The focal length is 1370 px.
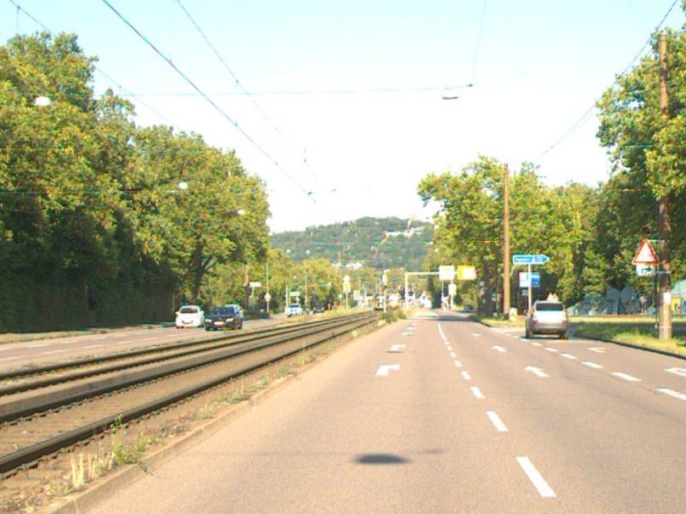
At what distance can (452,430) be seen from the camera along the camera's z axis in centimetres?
1638

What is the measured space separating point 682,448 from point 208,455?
4.91m

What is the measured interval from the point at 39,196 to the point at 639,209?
3519 centimetres

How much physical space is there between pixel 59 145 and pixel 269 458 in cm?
6796

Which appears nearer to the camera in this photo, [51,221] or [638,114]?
[638,114]

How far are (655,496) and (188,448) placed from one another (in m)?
5.61

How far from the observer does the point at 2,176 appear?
69698 mm

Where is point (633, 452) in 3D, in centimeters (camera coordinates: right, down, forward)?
(297, 191, 1379)

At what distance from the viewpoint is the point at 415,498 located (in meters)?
10.6

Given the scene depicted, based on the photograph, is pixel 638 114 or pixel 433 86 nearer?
pixel 433 86

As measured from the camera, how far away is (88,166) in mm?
80874

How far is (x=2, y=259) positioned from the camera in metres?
80.3

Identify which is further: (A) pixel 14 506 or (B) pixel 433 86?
(B) pixel 433 86

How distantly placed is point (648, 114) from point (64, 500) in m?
57.5

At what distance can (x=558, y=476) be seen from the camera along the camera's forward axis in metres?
11.9

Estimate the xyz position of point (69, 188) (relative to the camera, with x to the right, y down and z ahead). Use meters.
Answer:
(-15.59, -3.72, 80.86)

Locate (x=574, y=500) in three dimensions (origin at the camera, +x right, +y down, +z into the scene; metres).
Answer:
(1.77, 1.79, 10.38)

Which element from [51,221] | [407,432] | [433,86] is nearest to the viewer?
[407,432]

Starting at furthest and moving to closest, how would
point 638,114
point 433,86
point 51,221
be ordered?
point 51,221
point 638,114
point 433,86

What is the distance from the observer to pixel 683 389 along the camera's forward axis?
23.7 meters

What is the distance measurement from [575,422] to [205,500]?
25.3 feet

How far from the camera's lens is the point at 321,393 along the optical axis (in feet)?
74.8

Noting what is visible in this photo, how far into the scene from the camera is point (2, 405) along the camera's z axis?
62.2 ft
